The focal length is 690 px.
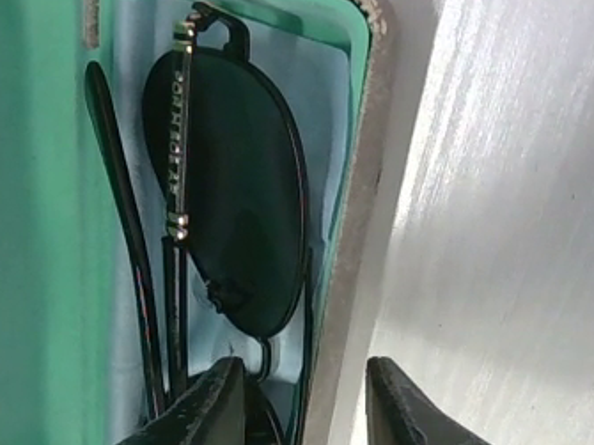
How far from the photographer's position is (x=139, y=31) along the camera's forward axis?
6.11 inches

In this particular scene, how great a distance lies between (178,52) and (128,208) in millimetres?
36

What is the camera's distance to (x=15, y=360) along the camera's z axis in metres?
0.162

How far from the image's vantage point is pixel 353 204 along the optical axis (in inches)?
5.70

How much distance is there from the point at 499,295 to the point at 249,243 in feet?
0.180

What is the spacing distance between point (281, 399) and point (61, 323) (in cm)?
5.9

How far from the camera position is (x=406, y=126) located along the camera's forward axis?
146 millimetres

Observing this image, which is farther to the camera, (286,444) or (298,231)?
(286,444)

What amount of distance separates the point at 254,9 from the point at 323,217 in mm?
43

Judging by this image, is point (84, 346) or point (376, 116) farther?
point (84, 346)

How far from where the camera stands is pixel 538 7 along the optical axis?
0.129m

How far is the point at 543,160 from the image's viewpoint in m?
0.136

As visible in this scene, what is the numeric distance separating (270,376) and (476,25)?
0.090 metres

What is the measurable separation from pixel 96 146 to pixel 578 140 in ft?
0.346

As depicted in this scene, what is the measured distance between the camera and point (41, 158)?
15.6 centimetres

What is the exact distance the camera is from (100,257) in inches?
6.87

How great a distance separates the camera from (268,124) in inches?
5.54

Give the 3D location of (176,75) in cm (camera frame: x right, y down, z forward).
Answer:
(-2.4, -2.9, 14.1)

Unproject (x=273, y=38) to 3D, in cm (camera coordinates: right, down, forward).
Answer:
(-0.4, -3.6, 14.2)

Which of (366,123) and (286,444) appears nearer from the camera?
(366,123)

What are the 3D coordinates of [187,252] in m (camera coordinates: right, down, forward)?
(-0.024, 0.007, 0.153)
